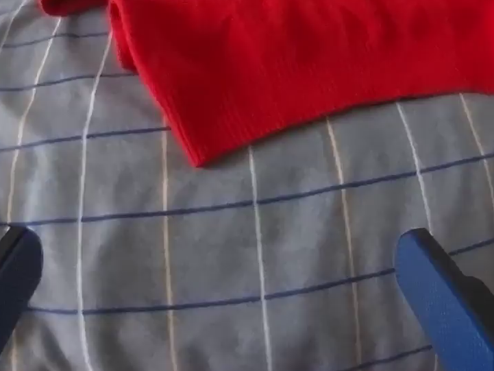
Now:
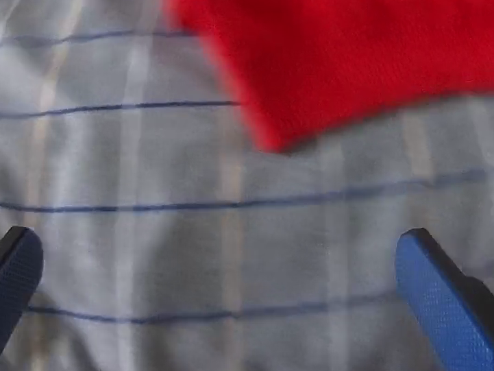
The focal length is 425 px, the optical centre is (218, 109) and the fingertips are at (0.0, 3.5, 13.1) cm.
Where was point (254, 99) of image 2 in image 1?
[180, 125]
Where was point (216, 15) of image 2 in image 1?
[148, 57]
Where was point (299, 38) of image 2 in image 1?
[227, 68]
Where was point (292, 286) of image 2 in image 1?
[222, 283]
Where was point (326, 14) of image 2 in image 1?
[253, 43]
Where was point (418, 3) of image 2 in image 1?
[347, 23]
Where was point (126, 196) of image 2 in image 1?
[82, 210]
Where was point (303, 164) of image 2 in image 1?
[229, 177]
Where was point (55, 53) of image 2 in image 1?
[27, 97]
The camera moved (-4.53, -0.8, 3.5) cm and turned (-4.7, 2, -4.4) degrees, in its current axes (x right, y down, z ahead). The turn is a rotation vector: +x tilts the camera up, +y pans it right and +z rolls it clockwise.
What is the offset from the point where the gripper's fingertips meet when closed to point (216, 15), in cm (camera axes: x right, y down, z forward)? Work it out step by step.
Match in image 1: (148, 57)
Lens distortion: small
With the camera's turn undone = (148, 57) rotated by (4.7, -2, 4.4) degrees = (137, 15)
Disparity in x = 137 - 216 = -79 px
Pixels from centre = 137 - 218 = -81 px
Depth = (focal length · move right - pixels from centre · move ahead) / disparity = (425 · (-4.53) - (-81) · 3.5) / (-79) = (-1925.25 - (-283.5)) / (-79) = -1641.75 / (-79) = 20.8 cm
Right of the camera = (x - centre x) · depth / focal length = (216 - 218) · 20.8 / 425 = -0.1 cm
Down from the camera = (y - centre y) · depth / focal length = (15 - 109) · 20.8 / 425 = -4.6 cm
Offset = (right, down, depth) - fingertips = (-0.1, -4.6, 20.8) - (0.0, 3.5, 13.1) = (-0.1, -8.1, 7.7) cm
Between the fingers? no
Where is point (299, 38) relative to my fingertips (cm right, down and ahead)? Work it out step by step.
Match in image 1: (227, 68)
Lens distortion: small
With the camera's turn undone = (227, 68) rotated by (4.7, -2, 4.4) degrees = (217, 33)
Disparity in x = 217 - 299 = -82 px
Pixels from centre = 217 - 218 = -1 px
Depth = (focal length · move right - pixels from centre · move ahead) / disparity = (425 · (-4.53) - (-1) · 3.5) / (-82) = (-1925.25 - (-3.5)) / (-82) = -1921.75 / (-82) = 23.4 cm
Right of the camera = (x - centre x) · depth / focal length = (299 - 218) · 23.4 / 425 = 4.5 cm
Down from the camera = (y - centre y) · depth / focal length = (38 - 109) · 23.4 / 425 = -3.9 cm
Offset = (right, down, depth) - fingertips = (4.5, -3.9, 23.4) - (0.0, 3.5, 13.1) = (4.5, -7.4, 10.3) cm
Between the fingers? no
